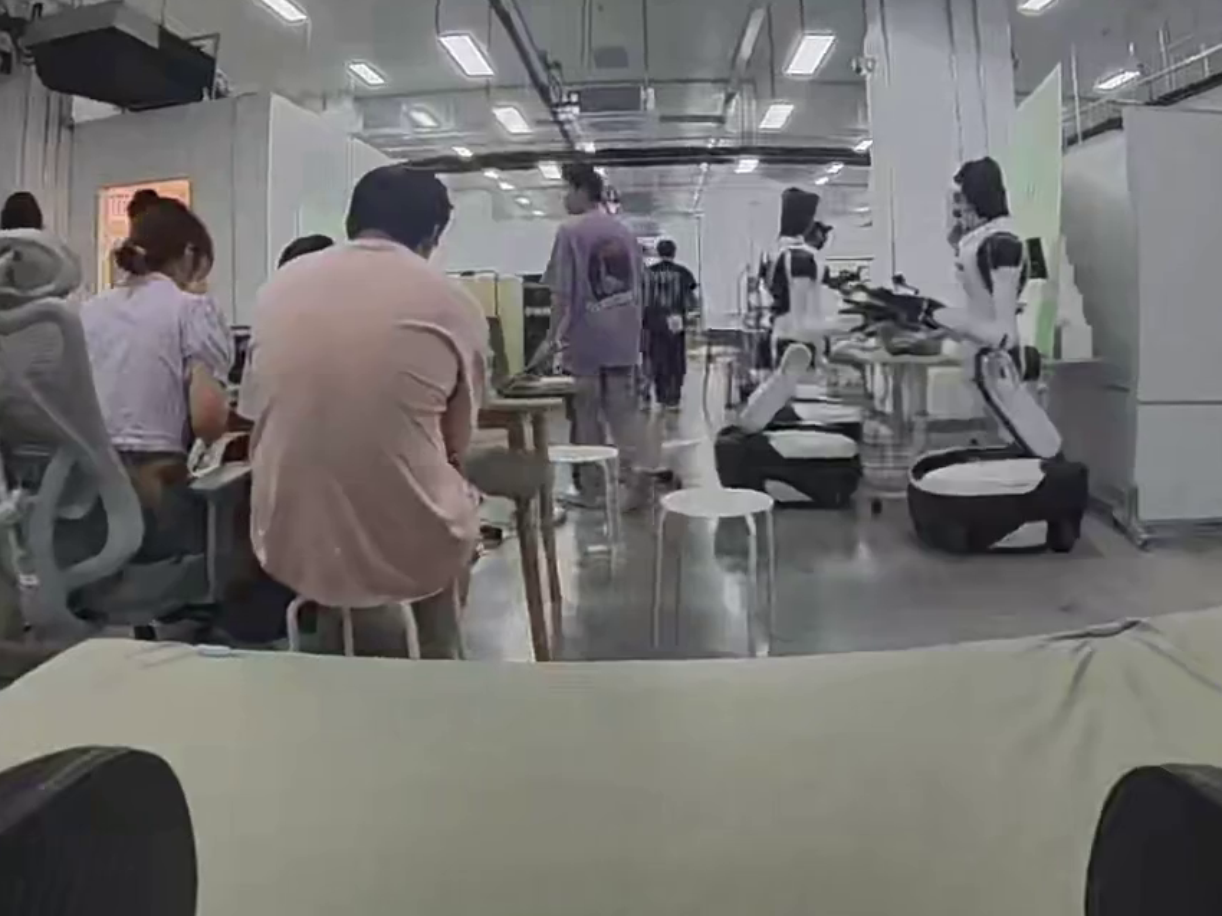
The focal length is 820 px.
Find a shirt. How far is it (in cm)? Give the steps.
Position in the image: (370, 355)
Edges: (351, 604), (371, 238)
Apparent size = √((371 − 351)² + (604 − 238)²) = 367 px
True size ≈ 66.2 cm
Distance = focal length × true size / apparent size = 820 × 66.2 / 367 = 147.9 cm
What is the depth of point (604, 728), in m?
0.89
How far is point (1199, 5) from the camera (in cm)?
647.2
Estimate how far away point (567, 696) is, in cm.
97.0
